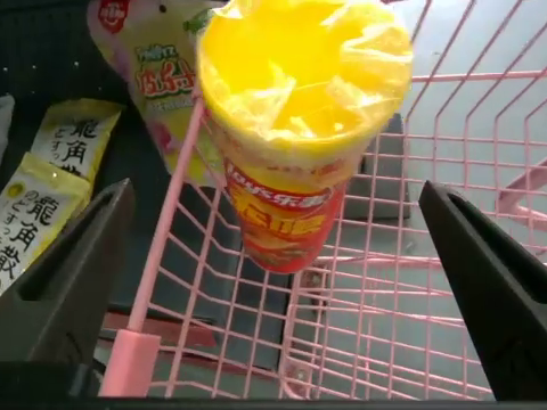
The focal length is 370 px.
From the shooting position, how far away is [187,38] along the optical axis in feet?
1.075

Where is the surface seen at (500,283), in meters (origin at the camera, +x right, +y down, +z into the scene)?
(0.050, 0.017, 0.086)

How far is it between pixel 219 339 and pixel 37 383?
38.5cm

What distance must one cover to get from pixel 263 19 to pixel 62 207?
1.424ft

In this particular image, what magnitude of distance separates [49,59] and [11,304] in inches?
20.09

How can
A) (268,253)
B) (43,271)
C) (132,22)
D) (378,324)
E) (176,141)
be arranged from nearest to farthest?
(43,271) → (268,253) → (132,22) → (176,141) → (378,324)

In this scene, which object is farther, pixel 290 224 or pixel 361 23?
pixel 290 224

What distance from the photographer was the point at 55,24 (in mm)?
412

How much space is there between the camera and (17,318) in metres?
0.066

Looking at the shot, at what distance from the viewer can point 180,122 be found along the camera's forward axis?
38.8 centimetres

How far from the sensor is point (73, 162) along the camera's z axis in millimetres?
490

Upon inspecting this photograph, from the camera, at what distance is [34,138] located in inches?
21.58

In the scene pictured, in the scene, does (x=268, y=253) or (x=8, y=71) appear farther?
(x=8, y=71)

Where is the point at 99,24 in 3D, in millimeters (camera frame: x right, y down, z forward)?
(-167, -173, 349)

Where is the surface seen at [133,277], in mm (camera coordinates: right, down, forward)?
(-166, 86, 434)

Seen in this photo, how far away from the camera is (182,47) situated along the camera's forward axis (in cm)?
33.4

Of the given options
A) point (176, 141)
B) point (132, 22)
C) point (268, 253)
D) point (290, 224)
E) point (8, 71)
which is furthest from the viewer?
point (8, 71)

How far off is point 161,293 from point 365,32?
37.1cm

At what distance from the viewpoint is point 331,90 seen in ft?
0.379

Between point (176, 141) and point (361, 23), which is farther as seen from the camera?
point (176, 141)

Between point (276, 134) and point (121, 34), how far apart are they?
12.33 inches

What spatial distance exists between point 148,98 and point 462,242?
350 mm

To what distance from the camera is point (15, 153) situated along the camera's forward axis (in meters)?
0.543
